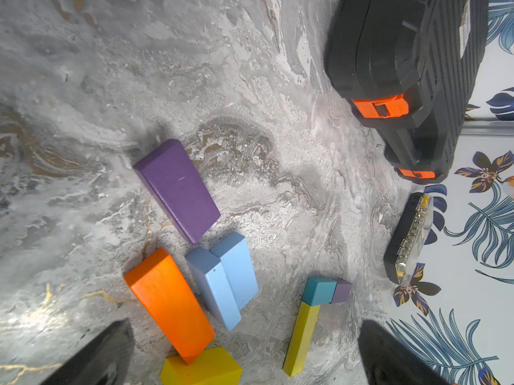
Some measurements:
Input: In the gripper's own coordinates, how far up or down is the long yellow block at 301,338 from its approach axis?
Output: down: 19.7 cm
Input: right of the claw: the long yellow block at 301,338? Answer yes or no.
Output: yes
